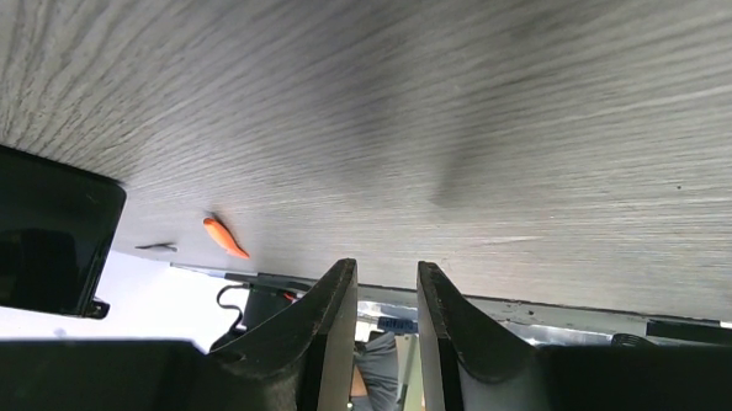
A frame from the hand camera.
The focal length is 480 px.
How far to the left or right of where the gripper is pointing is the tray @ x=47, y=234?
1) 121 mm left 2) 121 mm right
1) 121 mm left
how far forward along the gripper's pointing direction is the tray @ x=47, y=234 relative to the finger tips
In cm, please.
1.9 cm
